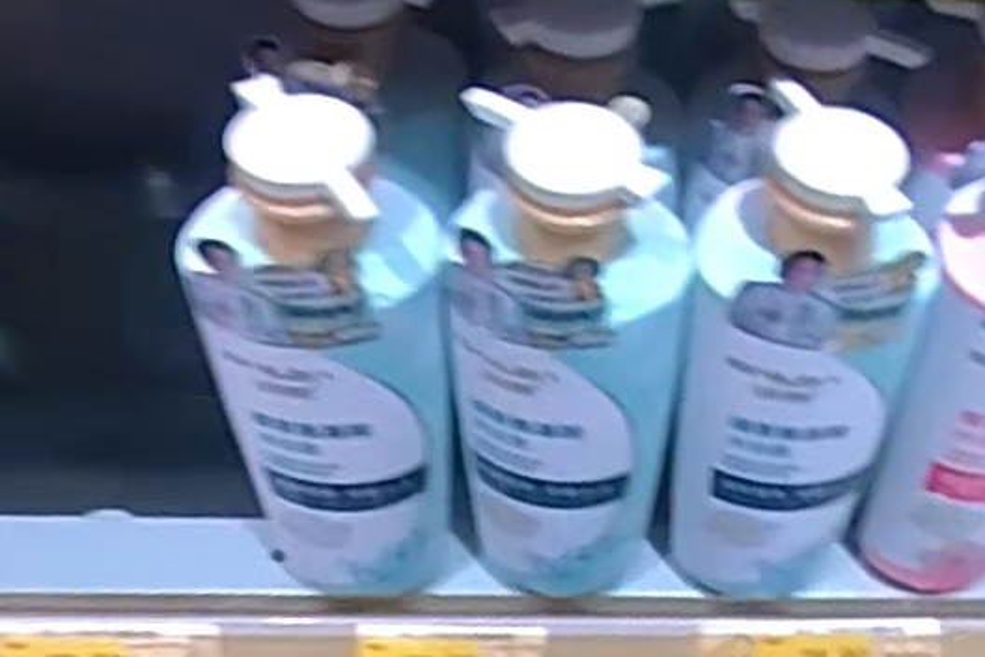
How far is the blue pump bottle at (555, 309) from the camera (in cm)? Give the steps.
Edges: (587, 101), (546, 596)
Physical span: about 18.7 cm
Span in pixels = sqrt((587 - 546)^2 + (596 - 101)^2) = 497 px
Focal length: about 1200 px
Depth = focal length * physical span / span in pixels = 1200 * 18.7 / 497 = 45.2 cm
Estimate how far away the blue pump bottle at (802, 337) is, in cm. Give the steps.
Edges: (861, 110), (699, 586)
Physical span: about 19.1 cm
Span in pixels = sqrt((861 - 699)^2 + (586 - 110)^2) = 503 px
Depth = focal length * physical span / span in pixels = 1200 * 19.1 / 503 = 45.6 cm
